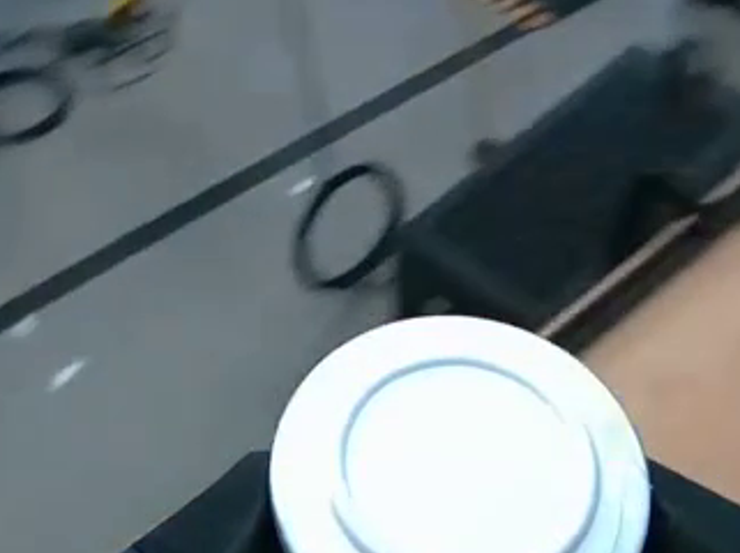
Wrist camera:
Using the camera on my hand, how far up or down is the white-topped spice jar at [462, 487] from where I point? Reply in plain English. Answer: To line the gripper up with the white-topped spice jar at [462, 487] in its own frame, it must move 1.3cm up.
